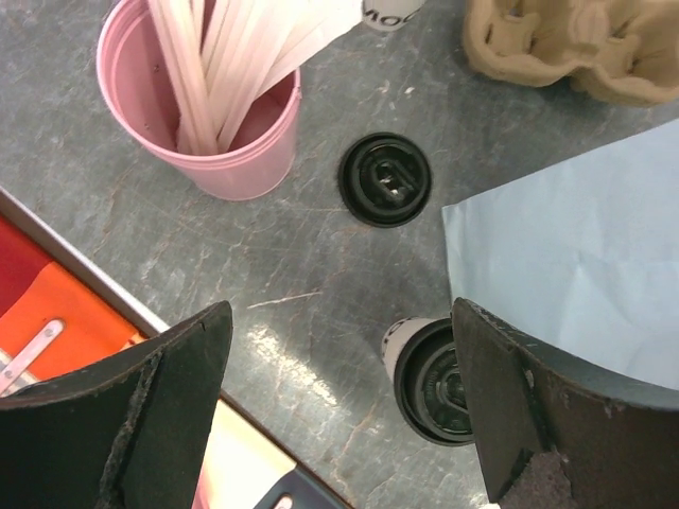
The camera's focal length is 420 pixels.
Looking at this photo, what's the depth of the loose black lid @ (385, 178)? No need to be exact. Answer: Around 38 cm.
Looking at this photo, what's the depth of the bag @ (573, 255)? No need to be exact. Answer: Around 22 cm.
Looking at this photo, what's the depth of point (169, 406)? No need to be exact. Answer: Around 10 cm.
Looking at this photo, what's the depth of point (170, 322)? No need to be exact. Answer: Around 37 cm.
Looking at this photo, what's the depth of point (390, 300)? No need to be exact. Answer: Around 40 cm.
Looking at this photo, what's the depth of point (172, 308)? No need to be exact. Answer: Around 37 cm.
